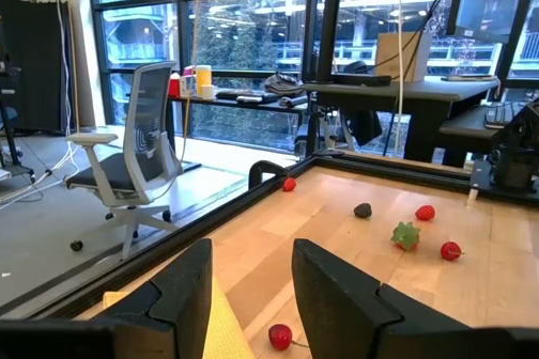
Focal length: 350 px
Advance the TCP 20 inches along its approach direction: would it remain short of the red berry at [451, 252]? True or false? false
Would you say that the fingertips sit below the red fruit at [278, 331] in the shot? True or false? false
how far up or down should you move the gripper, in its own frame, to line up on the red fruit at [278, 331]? down by 6.7 inches
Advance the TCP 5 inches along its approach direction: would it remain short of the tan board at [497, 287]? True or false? true
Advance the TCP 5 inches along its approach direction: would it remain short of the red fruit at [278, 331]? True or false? true
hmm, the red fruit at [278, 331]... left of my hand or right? right
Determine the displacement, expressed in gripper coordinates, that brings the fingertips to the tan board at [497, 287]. right by 12.2 inches, then down by 7.1 inches, then forward by 9.5 inches
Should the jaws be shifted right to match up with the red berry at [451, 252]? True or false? true
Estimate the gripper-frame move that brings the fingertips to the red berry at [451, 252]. right by 11.3 inches, then down by 6.6 inches, then forward by 11.7 inches
